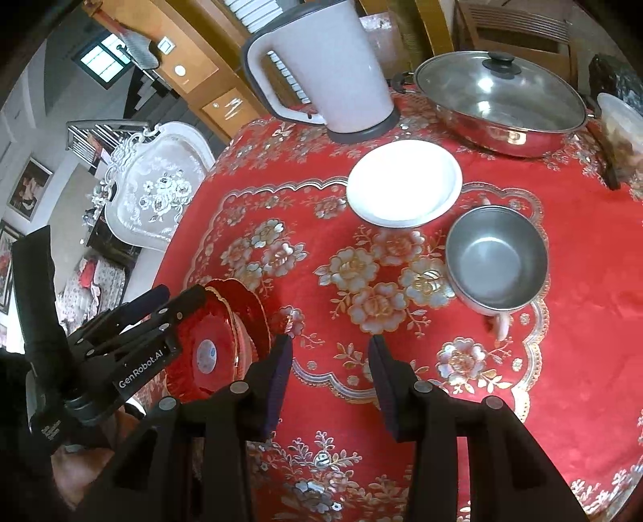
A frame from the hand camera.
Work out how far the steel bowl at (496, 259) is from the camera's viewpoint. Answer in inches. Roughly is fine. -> 8 inches or so.
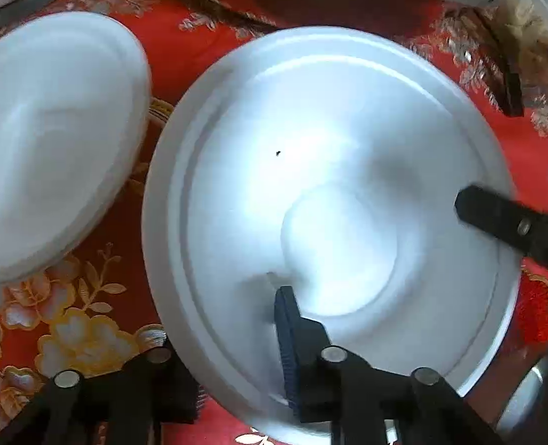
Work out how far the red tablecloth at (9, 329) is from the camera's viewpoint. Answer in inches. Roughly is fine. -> 4 inches or so.
